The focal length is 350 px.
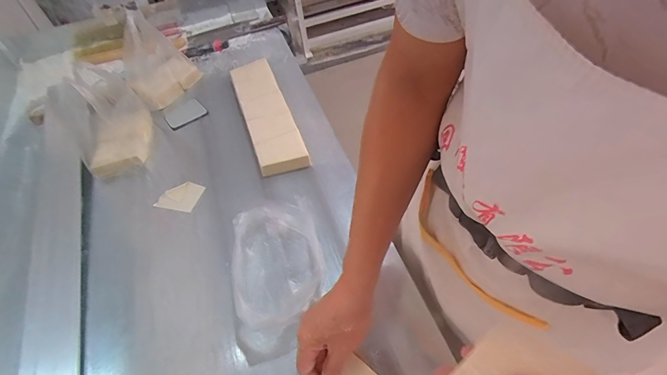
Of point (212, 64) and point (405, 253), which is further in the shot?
point (212, 64)

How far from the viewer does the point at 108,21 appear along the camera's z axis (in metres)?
1.091

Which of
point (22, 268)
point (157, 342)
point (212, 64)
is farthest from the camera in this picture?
point (212, 64)

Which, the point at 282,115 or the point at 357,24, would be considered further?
the point at 357,24

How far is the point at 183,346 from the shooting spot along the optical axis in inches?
22.80

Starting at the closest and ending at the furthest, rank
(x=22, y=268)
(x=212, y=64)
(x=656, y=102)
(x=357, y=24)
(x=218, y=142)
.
(x=656, y=102), (x=22, y=268), (x=218, y=142), (x=212, y=64), (x=357, y=24)

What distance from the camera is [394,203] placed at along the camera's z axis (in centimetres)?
42.5

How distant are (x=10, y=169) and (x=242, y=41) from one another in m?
0.722

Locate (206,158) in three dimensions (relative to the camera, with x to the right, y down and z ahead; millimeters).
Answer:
(-335, -77, 935)

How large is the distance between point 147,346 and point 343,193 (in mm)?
437

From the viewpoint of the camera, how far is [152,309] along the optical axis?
0.625 metres

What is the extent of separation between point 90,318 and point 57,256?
0.259 meters

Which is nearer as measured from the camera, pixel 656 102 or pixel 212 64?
pixel 656 102

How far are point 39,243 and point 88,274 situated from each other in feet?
0.704

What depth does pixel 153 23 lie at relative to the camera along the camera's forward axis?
115.5 centimetres

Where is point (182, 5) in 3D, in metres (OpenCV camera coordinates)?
(-0.523, -0.631, 1.222)

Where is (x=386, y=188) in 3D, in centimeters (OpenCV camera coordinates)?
(6.2, 0.2, 41.7)

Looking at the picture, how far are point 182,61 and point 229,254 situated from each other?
642 mm

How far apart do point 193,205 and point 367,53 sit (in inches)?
92.16

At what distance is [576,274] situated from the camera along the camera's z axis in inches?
11.44

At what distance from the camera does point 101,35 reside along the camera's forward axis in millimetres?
1116

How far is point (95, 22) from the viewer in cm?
104.6

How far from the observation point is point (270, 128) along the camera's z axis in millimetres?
815
